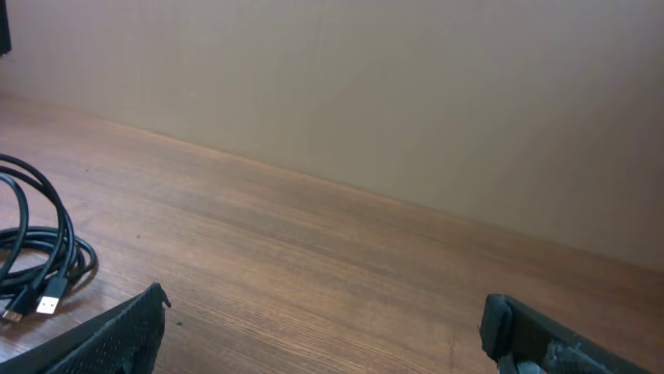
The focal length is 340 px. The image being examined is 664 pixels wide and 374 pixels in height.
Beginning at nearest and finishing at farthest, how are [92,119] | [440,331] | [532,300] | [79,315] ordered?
[79,315] < [440,331] < [532,300] < [92,119]

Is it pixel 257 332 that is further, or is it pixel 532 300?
pixel 532 300

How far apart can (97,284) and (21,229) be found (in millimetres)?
79

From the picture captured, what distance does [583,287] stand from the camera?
0.474 metres

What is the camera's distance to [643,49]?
1.515ft

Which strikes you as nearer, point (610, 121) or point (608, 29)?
point (608, 29)

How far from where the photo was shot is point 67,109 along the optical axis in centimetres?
74.3

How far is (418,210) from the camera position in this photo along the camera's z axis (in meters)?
0.598

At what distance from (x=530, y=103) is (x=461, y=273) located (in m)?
0.290

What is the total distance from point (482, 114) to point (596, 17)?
0.187 metres

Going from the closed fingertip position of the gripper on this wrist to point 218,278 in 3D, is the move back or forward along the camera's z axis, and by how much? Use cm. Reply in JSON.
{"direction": "forward", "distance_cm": 26.5}

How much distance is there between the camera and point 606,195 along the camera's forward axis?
1.773 feet

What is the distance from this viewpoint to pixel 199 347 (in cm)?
28.4

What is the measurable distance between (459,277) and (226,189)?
0.370 meters

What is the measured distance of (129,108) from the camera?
709mm

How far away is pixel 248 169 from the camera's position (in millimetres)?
626

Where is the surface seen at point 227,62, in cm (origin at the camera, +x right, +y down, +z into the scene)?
(-18.7, -22.7, 62.0)

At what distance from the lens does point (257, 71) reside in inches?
24.04

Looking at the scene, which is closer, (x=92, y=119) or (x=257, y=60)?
(x=257, y=60)

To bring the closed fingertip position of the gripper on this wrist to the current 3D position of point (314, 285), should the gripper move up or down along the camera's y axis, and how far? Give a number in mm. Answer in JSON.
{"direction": "down", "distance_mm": 76}

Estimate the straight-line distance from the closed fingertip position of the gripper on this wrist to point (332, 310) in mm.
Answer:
270

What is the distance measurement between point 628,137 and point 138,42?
0.862 metres

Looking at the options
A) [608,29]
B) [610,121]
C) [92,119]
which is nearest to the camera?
[608,29]

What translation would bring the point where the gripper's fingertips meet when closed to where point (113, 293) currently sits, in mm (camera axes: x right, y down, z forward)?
(-204, 67, 222)

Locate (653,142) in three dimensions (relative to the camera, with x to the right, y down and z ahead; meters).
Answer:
(0.485, -0.064, 0.499)

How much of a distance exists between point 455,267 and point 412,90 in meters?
0.288

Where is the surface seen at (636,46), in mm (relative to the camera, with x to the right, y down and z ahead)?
(427, -194, 463)
